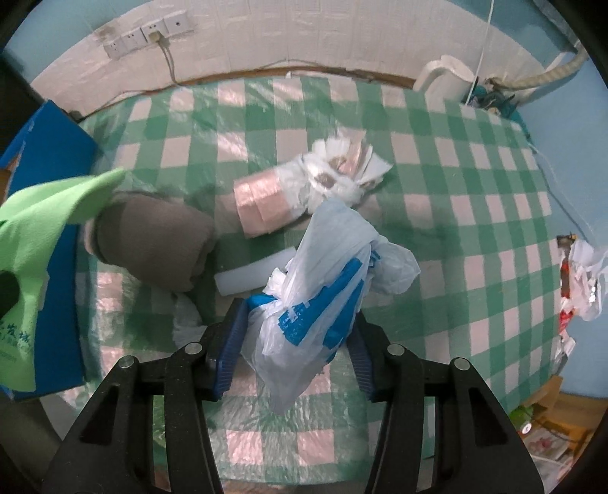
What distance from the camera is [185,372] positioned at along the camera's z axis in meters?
0.061

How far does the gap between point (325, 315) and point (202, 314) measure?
0.443 ft

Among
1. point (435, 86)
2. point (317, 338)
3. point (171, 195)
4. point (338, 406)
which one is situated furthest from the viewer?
point (435, 86)

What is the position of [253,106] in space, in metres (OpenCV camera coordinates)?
(-0.041, -0.141, 0.205)

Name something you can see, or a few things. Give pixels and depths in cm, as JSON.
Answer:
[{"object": "white tube", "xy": [255, 270], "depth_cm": 18.1}, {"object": "bag", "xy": [319, 289], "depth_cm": 8.2}, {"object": "grey roll", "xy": [152, 243], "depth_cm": 12.6}]

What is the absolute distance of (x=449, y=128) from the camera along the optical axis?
0.210m

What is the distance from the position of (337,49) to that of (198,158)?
692 mm

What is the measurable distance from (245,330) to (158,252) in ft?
0.243

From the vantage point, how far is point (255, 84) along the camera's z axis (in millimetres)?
202

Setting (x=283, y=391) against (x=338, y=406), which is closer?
(x=283, y=391)

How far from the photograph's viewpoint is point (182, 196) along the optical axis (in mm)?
193

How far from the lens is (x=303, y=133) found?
0.682 ft

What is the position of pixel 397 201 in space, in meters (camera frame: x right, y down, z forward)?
(0.098, -0.042, 0.204)

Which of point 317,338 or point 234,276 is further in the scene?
point 234,276

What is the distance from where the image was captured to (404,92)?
20.4 cm

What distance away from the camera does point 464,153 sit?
0.689 feet

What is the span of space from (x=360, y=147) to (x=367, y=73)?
75.5cm

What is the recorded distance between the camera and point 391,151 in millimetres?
209
